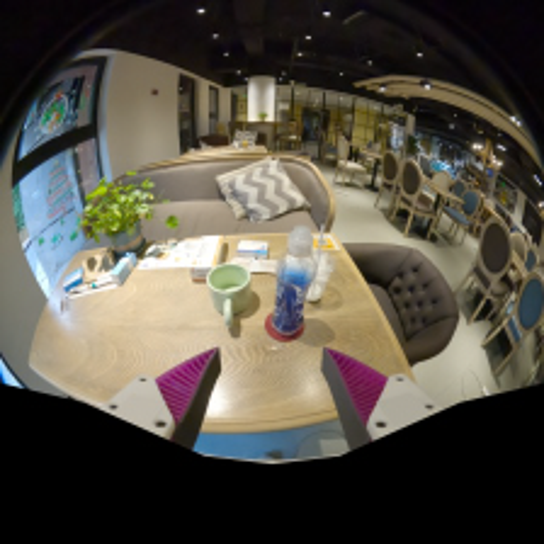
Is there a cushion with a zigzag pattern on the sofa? Yes, a grey and white zigzag cushion is on the sofa.
How far does the camera sit from the leafy potted plant at column 112, row 214? Close to 51.3 centimeters.
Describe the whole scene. A wooden table holding a mug, a bottle, a plant and some papers stands in what looks like a café. Behind it is a curved sofa with a patterned cushion, and more tables and chairs fill the room to the right. Two gripper fingers with magenta ridged pads reach in from the bottom.
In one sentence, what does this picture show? It shows a fisheye view of a café-like seating area, with a gripper held in front of a wooden table that has several items on it.
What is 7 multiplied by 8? 7 multiplied by 8 is 56.
